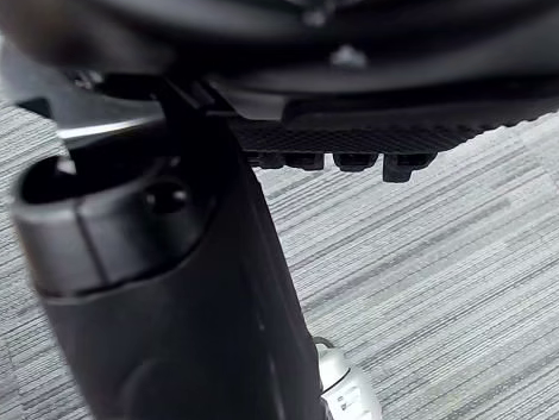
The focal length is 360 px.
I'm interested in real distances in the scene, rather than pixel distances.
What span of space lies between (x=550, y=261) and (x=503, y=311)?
116mm

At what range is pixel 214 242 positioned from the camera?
5.8cm

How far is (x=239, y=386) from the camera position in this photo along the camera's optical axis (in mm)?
63

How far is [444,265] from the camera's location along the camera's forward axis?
57.5cm

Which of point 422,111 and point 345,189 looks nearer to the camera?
point 422,111

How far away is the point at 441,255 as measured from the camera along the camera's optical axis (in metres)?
0.58

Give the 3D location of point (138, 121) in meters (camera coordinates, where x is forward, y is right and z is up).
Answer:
(0.052, -0.019, 0.012)

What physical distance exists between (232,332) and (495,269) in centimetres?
62.2

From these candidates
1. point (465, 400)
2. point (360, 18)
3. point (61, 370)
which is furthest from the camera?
point (61, 370)

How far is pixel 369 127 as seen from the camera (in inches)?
2.52

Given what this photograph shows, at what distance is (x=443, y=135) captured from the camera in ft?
0.23

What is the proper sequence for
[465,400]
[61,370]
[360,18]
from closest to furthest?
[360,18]
[465,400]
[61,370]

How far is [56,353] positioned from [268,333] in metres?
0.70

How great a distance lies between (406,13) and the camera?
0.131ft

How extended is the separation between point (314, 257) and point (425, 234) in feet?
0.63

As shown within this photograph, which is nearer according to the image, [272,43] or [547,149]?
[272,43]

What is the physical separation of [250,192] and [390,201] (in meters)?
0.59

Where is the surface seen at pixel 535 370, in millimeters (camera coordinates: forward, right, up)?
(504, 390, -244)

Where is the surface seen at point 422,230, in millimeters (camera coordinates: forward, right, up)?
(601, 246, -36)

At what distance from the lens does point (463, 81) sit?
48 millimetres

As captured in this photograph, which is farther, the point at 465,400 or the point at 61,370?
the point at 61,370

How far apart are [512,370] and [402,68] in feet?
2.07

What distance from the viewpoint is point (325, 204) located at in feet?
2.11
